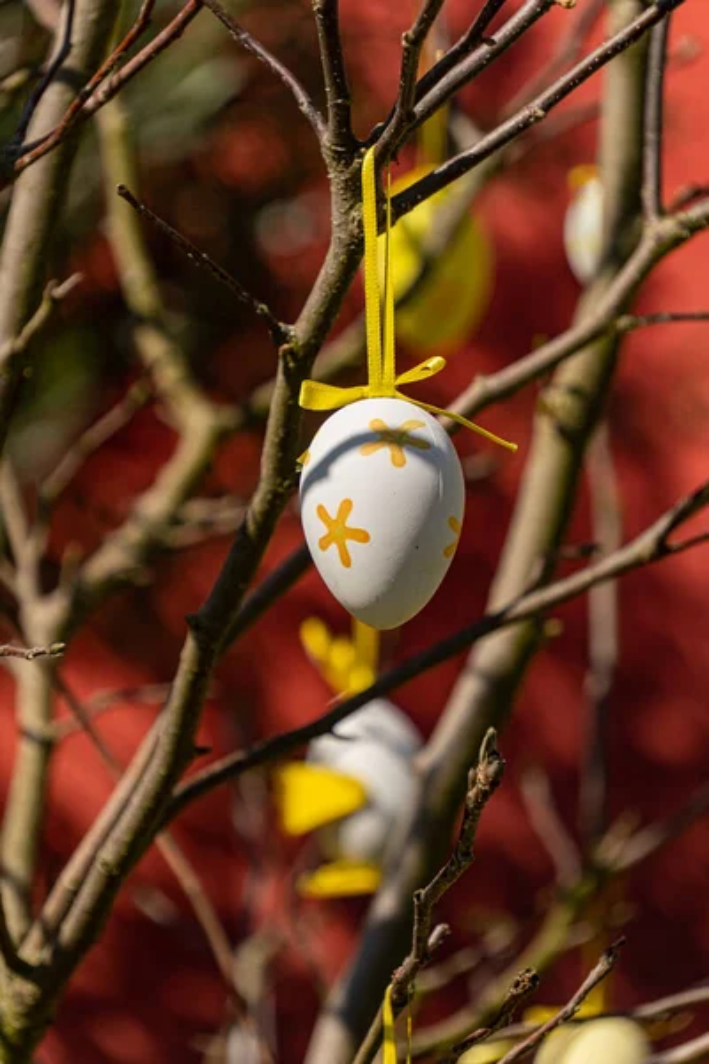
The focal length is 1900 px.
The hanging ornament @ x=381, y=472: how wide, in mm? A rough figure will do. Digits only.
48
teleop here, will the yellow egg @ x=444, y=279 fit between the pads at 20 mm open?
no
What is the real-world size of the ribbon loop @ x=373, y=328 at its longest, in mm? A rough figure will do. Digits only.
56
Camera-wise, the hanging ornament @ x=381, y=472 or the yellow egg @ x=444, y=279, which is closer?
hanging ornament
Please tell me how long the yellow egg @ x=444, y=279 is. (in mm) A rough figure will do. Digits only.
66
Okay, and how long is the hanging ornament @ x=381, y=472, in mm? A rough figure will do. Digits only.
108
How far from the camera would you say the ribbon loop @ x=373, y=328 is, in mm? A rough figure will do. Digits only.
427
